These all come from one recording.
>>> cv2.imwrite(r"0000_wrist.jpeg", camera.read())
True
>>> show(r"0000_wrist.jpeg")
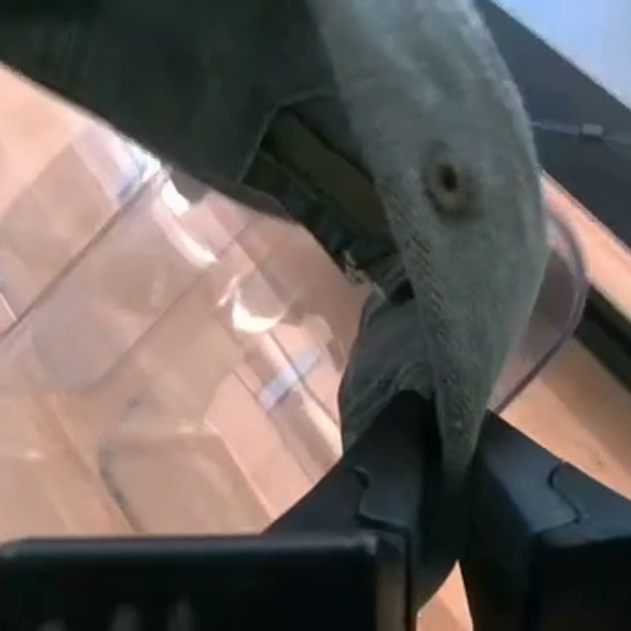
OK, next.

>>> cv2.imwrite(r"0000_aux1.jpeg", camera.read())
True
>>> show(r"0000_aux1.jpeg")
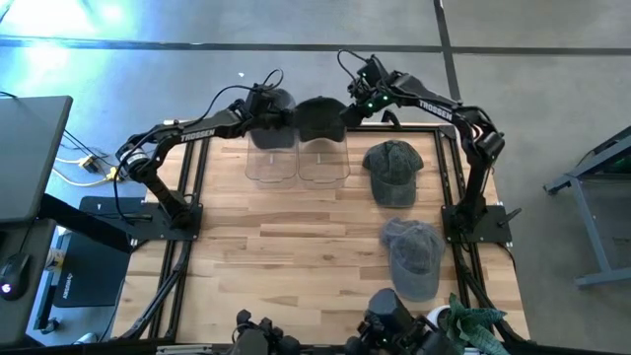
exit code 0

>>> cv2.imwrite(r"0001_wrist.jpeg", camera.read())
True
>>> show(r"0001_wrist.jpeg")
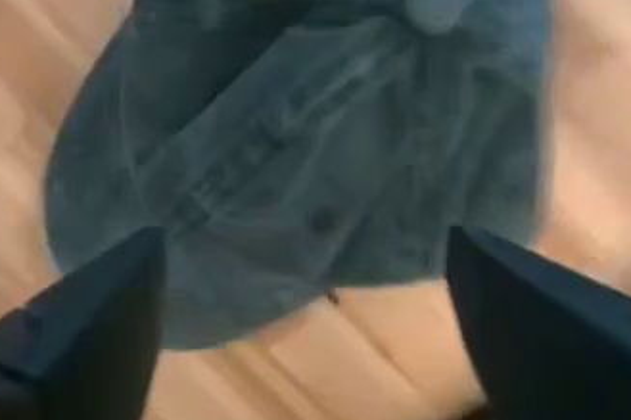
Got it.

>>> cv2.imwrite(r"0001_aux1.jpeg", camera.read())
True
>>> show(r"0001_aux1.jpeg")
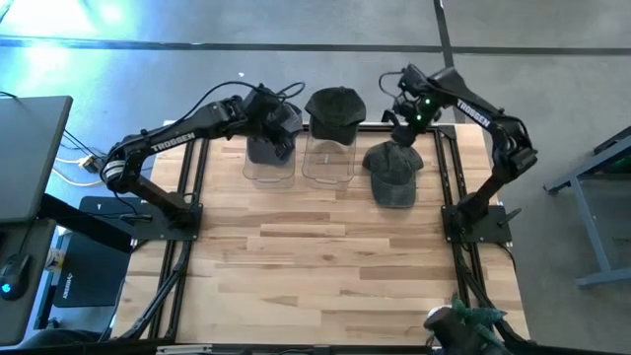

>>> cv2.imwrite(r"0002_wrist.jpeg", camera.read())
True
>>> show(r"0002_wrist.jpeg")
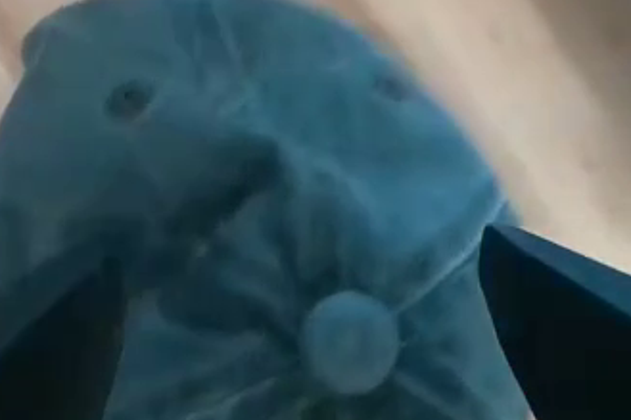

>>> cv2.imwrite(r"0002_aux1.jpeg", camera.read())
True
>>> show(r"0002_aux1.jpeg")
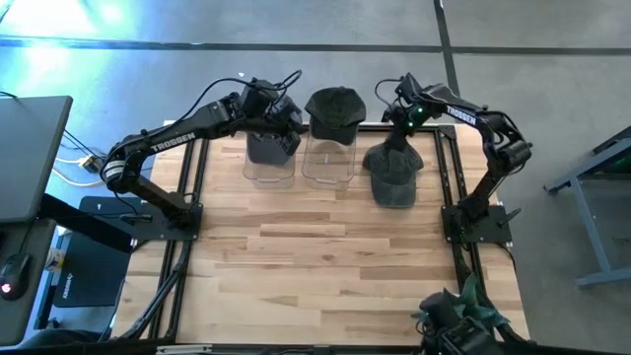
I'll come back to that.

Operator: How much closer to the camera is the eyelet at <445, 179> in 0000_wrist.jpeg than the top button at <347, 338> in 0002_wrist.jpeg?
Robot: 0.025 metres.
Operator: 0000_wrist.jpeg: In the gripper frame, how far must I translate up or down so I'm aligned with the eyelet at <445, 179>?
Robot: 0.045 metres up.
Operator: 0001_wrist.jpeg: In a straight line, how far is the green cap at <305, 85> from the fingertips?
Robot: Approx. 0.083 metres.
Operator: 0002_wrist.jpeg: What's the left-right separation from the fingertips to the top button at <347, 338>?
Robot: 0.005 metres right.
